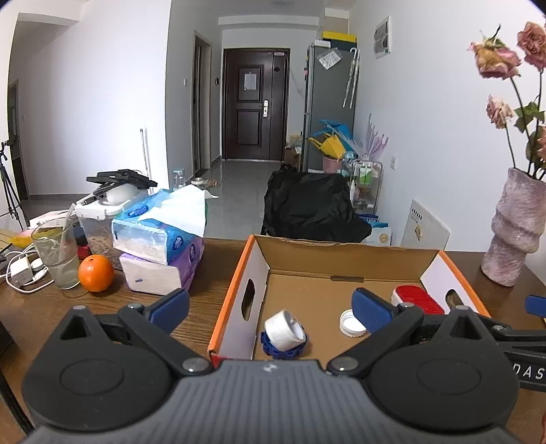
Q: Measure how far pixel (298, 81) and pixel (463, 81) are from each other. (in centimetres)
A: 373.2 centimetres.
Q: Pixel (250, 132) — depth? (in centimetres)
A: 440.1 centimetres.
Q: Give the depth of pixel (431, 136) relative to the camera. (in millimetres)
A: 1118 millimetres.
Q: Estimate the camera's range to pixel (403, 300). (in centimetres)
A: 30.9 centimetres.
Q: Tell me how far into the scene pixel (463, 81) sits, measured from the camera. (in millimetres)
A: 758 millimetres.
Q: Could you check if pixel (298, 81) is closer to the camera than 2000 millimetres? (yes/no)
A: No.
